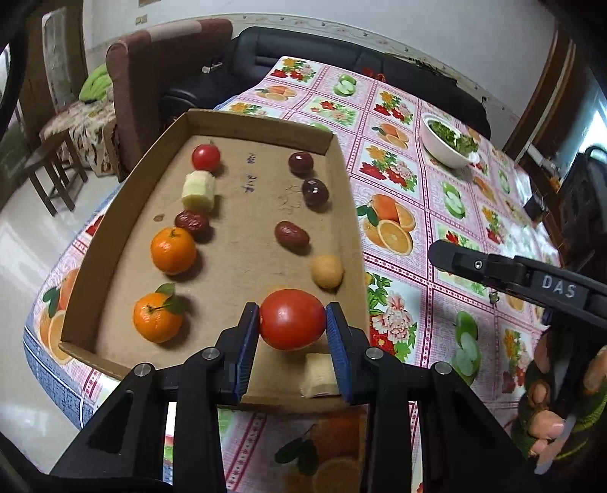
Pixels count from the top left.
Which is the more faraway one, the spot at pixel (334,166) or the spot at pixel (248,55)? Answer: the spot at pixel (248,55)
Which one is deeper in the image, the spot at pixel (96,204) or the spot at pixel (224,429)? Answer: the spot at pixel (96,204)
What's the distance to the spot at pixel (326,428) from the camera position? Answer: 12.8 cm
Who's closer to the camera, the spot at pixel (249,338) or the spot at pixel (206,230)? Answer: the spot at pixel (249,338)
